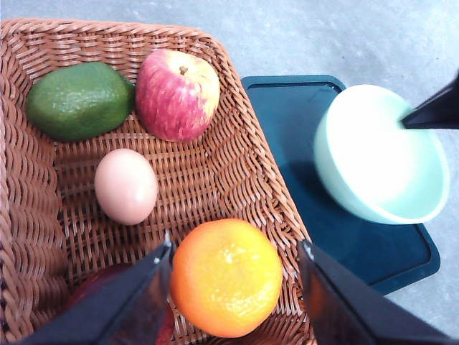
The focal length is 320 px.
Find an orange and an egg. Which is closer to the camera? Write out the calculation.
Orange: at (226, 279), depth ≈ 20.6 cm
Egg: at (125, 181), depth ≈ 23.5 cm
Depths: 20.6 < 23.5
Closer: orange
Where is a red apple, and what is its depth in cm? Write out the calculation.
Pixel: (177, 89)
Edge pixels: (165, 138), (186, 54)
Apparent size = sqrt((186 - 165)^2 + (138 - 54)^2) = 87 px
True size ≈ 7.5 cm
Distance from the camera = focal length * true size / apparent size = 320 * 7.5 / 87 = 27.6 cm
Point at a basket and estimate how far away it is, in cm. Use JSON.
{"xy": [58, 238], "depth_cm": 23.2}
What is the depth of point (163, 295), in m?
0.11
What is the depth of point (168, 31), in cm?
30.6
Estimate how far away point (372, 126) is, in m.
0.36
